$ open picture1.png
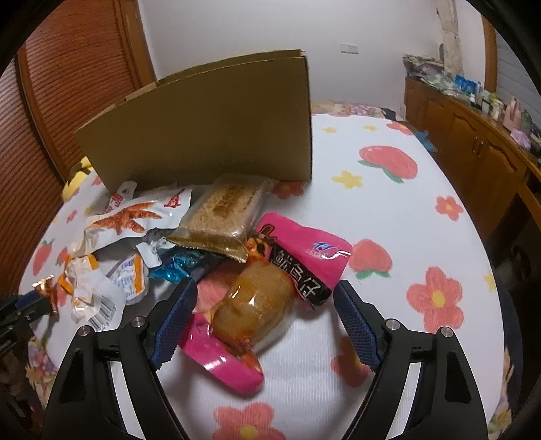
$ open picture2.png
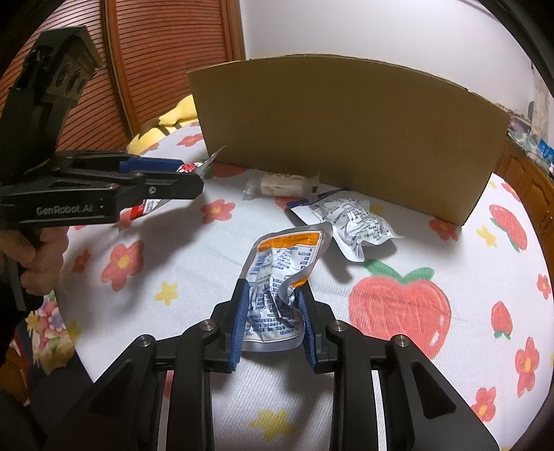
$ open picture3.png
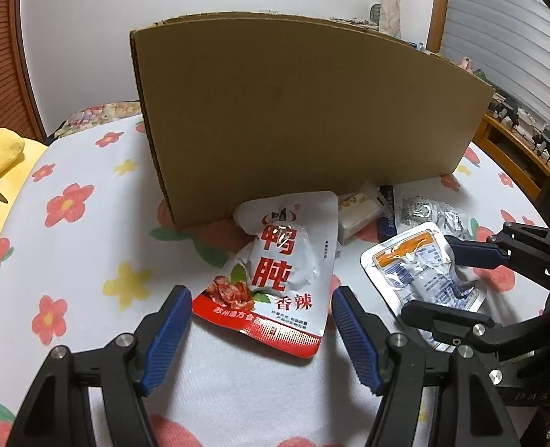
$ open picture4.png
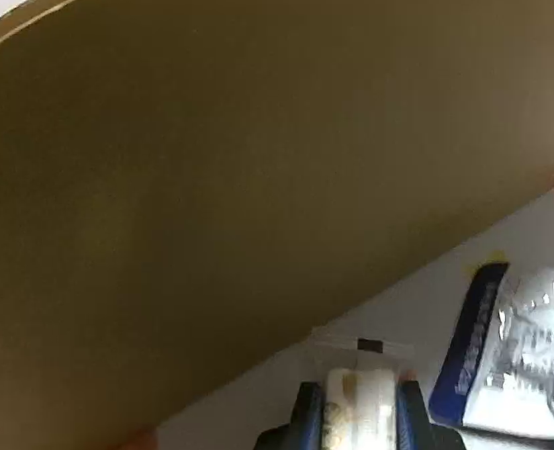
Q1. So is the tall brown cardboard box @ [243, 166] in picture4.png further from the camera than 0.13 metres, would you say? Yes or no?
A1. no

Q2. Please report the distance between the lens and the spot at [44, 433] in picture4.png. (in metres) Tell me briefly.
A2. Approximately 0.100 metres.

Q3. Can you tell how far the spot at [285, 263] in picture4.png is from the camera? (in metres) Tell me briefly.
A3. Maybe 0.109 metres.

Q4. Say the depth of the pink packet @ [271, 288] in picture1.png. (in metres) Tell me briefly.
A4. I'd estimate 0.109 metres.

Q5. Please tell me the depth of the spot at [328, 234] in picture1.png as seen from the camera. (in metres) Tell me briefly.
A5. Its depth is about 0.130 metres.

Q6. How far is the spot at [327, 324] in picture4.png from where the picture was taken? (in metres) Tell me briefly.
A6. That's 0.141 metres.

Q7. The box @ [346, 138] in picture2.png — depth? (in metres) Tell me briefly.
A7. I'd say 0.156 metres.

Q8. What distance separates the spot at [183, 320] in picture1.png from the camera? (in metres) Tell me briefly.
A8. It's roughly 0.090 metres from the lens.

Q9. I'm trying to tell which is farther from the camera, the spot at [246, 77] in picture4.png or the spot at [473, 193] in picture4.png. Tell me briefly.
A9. I think the spot at [473, 193] in picture4.png.

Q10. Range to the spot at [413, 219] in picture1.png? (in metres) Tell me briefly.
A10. Somewhere near 0.153 metres.

